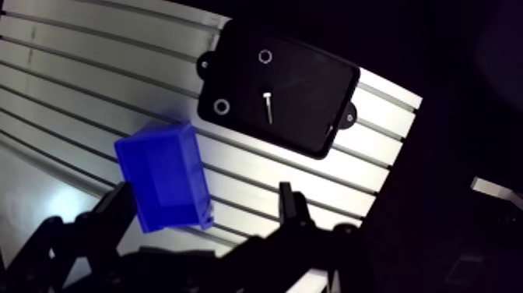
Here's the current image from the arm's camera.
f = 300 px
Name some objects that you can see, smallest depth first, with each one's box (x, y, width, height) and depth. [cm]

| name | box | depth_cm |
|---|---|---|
| silver metal bolt | [262, 92, 10, 33] | 40.3 |
| black plastic tray | [197, 21, 163, 137] | 41.7 |
| blue plastic bin | [115, 123, 98, 110] | 46.8 |

